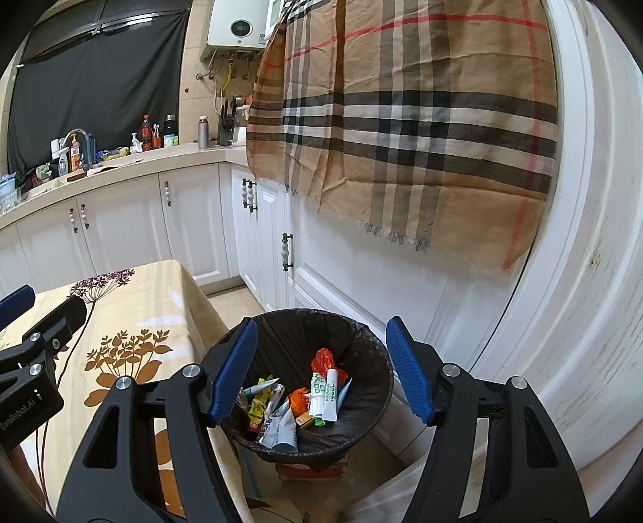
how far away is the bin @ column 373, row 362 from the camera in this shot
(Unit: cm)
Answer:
About 36.6 centimetres.
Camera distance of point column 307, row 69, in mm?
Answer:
About 377 millimetres.
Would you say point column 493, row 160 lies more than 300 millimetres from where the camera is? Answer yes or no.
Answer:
No.
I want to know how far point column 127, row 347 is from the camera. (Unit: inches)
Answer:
About 8.8 inches.
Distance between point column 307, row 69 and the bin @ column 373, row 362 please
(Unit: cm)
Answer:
About 54.2 centimetres.
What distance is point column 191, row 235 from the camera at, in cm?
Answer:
About 109.7 centimetres.
